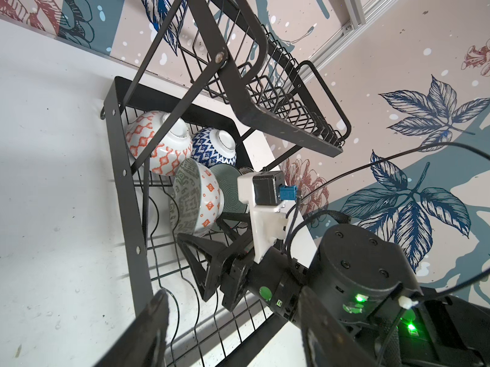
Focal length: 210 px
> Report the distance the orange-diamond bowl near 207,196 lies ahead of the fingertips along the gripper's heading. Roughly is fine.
Measured along the approach axis, the fingertips are short of the orange-diamond bowl near 207,196 by 18cm.
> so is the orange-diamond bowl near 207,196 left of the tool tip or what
Yes.
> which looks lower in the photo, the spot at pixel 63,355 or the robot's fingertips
In the photo, the spot at pixel 63,355 appears lower than the robot's fingertips.
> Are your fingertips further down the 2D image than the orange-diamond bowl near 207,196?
Yes.
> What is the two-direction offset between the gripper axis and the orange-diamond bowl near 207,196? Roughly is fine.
The in-plane displacement from the gripper axis to the orange-diamond bowl near 207,196 amounts to 4cm to the left and 6cm down.
